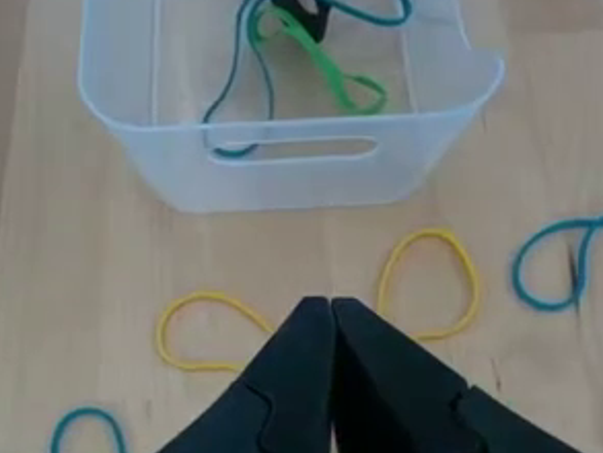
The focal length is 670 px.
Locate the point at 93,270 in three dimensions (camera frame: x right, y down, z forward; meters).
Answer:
(-0.087, 0.019, 0.274)

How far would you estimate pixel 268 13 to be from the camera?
12.81 inches

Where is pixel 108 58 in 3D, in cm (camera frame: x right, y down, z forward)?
(-7.6, -6.6, 25.6)

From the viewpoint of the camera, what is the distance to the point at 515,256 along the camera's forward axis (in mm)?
282

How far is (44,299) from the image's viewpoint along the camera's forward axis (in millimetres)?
268

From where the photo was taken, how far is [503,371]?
26.3 cm

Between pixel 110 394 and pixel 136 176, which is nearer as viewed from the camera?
pixel 110 394

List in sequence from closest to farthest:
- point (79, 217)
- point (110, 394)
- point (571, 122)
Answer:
point (110, 394)
point (79, 217)
point (571, 122)

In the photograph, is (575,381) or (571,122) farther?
(571,122)

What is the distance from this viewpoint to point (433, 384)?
7.6 centimetres

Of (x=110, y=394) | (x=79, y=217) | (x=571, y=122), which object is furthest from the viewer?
(x=571, y=122)

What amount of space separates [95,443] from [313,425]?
0.681 feet

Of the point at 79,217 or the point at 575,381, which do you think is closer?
the point at 575,381

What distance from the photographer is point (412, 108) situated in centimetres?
30.8

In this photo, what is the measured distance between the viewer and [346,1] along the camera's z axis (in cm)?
33.1

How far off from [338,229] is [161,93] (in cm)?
10.6

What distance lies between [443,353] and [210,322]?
9.2 cm

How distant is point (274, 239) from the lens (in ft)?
0.924

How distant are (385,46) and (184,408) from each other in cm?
19.0

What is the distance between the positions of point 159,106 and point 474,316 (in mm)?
166

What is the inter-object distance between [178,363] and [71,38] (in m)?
0.171

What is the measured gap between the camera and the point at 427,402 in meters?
0.071

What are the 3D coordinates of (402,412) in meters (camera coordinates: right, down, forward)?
(0.010, 0.019, 0.070)
